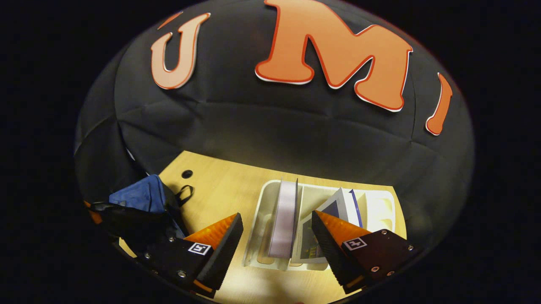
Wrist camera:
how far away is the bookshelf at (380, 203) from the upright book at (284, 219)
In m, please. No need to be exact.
Approximately 0.26 meters.

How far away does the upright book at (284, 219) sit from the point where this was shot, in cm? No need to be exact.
Roughly 19 centimeters from the viewpoint.

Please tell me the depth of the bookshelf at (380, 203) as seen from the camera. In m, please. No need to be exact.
I'd say 0.23 meters.

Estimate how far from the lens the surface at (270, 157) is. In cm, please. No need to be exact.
Somewhere near 47 centimeters.

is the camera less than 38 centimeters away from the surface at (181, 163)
no

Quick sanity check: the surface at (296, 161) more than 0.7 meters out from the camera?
no

